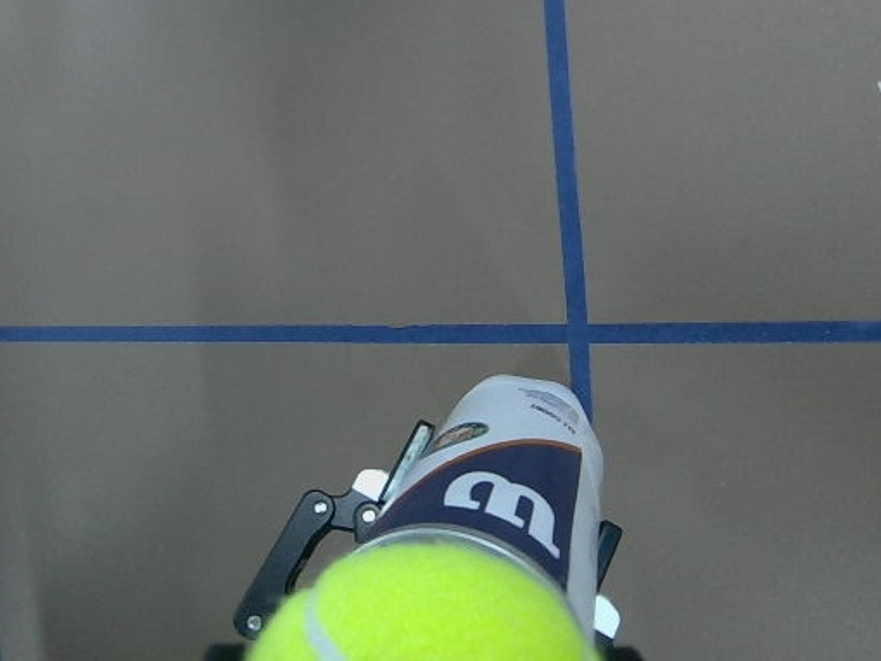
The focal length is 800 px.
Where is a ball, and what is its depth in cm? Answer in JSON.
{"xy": [399, 601], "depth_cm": 12.9}
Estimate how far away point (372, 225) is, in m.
0.44
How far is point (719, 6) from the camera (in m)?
0.37
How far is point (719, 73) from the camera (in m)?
0.37
